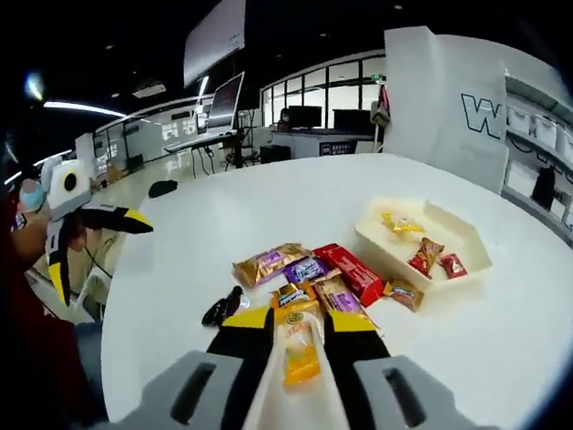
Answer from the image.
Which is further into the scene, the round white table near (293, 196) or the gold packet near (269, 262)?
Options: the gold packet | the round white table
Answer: the round white table
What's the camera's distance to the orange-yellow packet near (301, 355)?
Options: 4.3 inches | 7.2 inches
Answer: 4.3 inches
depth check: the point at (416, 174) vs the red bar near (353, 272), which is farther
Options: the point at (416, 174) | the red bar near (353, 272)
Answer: the point at (416, 174)
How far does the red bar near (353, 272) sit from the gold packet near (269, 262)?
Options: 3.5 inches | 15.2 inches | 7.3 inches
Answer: 3.5 inches
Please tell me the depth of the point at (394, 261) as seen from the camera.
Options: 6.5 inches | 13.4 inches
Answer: 6.5 inches
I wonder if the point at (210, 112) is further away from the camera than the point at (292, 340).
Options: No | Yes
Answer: Yes
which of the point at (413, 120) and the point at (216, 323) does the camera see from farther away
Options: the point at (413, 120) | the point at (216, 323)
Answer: the point at (413, 120)
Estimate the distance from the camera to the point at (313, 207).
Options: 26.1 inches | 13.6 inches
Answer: 13.6 inches
